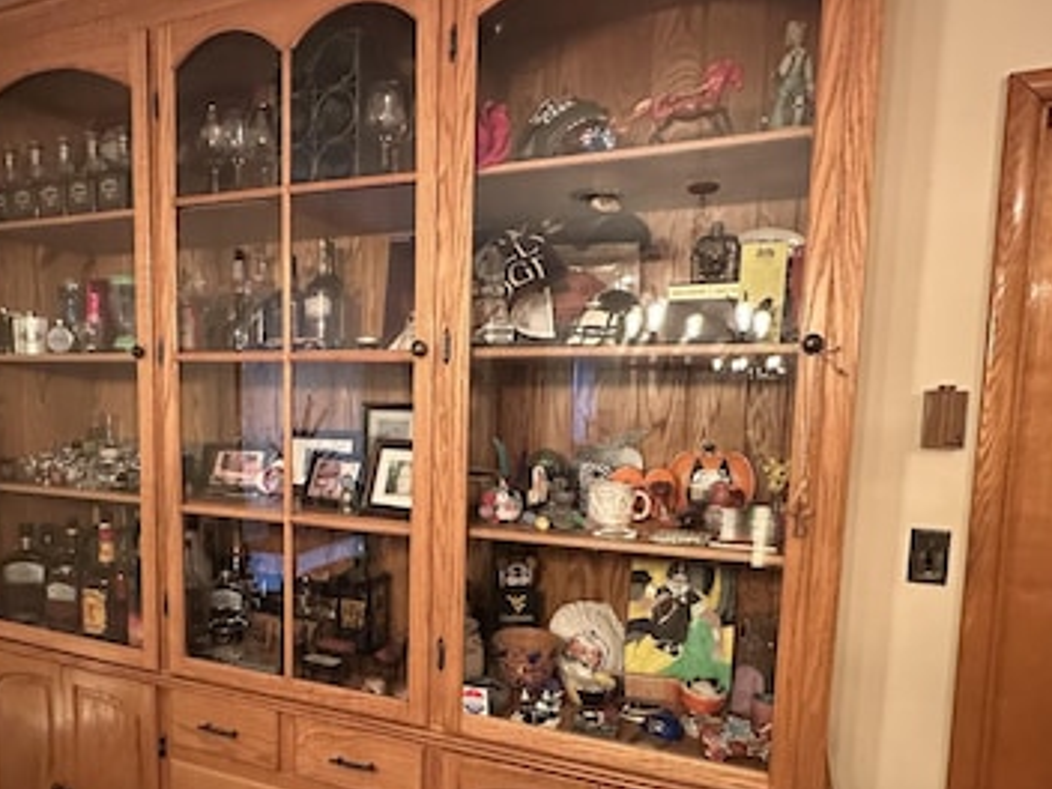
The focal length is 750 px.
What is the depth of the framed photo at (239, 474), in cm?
182.8
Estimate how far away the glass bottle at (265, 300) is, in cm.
174.8
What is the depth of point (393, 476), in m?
1.69
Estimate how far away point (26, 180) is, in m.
2.01
